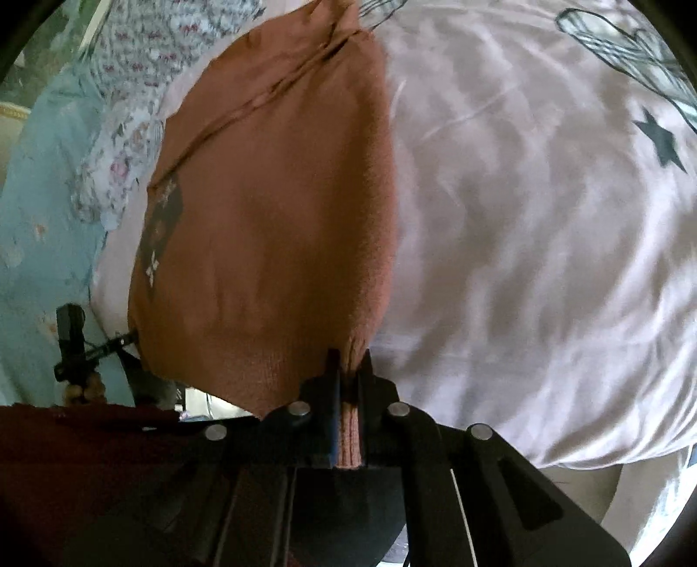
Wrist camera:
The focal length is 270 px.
<question>From the camera, how far is point (275,310)? Report lengths in meters.</question>
<answer>Roughly 0.173 metres from the viewpoint.</answer>
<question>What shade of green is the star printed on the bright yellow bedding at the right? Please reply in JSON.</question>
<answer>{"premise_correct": false, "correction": "The bedding bearing the star is pale, a whitish or light pinkish tone, rather than bright yellow.", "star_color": "dark grey-green"}</answer>
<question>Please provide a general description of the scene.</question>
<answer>A dark gripper is pinching the edge of a rust-orange piece of clothing that lies on pale, printed bedding. Floral and light blue fabrics are visible at the upper left, and a second dark device appears at the left edge. Dark red material occupies the lower left corner.</answer>
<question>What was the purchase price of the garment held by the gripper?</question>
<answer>The photo cannot show its price.</answer>
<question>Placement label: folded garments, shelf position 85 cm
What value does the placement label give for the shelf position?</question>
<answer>85 cm</answer>
<question>Distance of the sweater near (270,227) from camera < 0.3 metres? True or false?</question>
<answer>true</answer>
<question>From the camera's point of view, which is nearer: point (355,184) or the sheet near (545,218)?</question>
<answer>The sheet near (545,218) is nearer the lens.</answer>
<question>depth check: point (387,150) vs point (411,425), which is farther</question>
<answer>Point (387,150).</answer>
